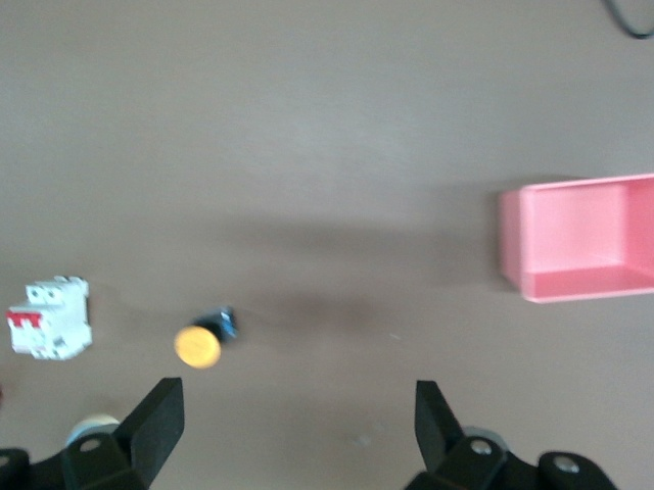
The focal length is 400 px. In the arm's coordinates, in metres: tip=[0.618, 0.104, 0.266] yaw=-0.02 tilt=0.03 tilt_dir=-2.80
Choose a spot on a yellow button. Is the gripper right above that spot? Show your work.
Yellow button: pixel (196, 344)
Going straight down, the gripper lands at: (324, 269)
Offset right in the picture ≈ -0.118 m
Offset up in the picture ≈ -0.057 m
Picture right, in the arm's axes = (cos(yaw), sin(yaw)) = (cos(-0.02), sin(-0.02)) = (1.000, -0.020)
Picture up, in the arm's axes = (-sin(yaw), cos(yaw)) = (0.020, 1.000)
Move = offset right × picture right + offset up × picture up = -0.118 × (1.000, -0.020) + (-0.057) × (0.020, 1.000) = (-0.119, -0.055) m
New position = tip + move = (0.618, 0.104) + (-0.119, -0.055) = (0.499, 0.049) m
Distance to move = √((-0.119)² + (-0.055)²) = 0.131 m
Lined up (within 0.02 m)? 0.131 ≥ 0.02, so no
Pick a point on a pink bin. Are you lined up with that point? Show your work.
Pink bin: pixel (577, 237)
Going straight down, the gripper lands at: (324, 269)
Offset right in the picture ≈ 0.274 m
Offset up in the picture ≈ 0.034 m
Picture right, in the arm's axes = (cos(yaw), sin(yaw)) = (cos(-0.02), sin(-0.02)) = (1.000, -0.020)
Picture up, in the arm's axes = (-sin(yaw), cos(yaw)) = (0.020, 1.000)
Move = offset right × picture right + offset up × picture up = 0.274 × (1.000, -0.020) + 0.034 × (0.020, 1.000) = (0.275, 0.029) m
New position = tip + move = (0.618, 0.104) + (0.275, 0.029) = (0.893, 0.133) m
Distance to move = √(0.275² + 0.029²) = 0.277 m
Lined up (within 0.02 m)? 0.277 ≥ 0.02, so no
